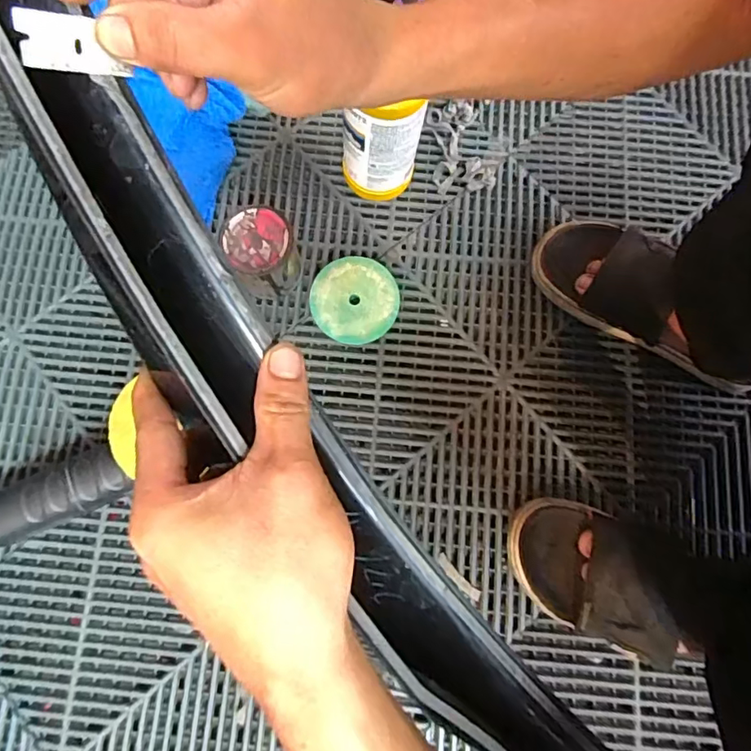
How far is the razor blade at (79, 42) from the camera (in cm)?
21.1
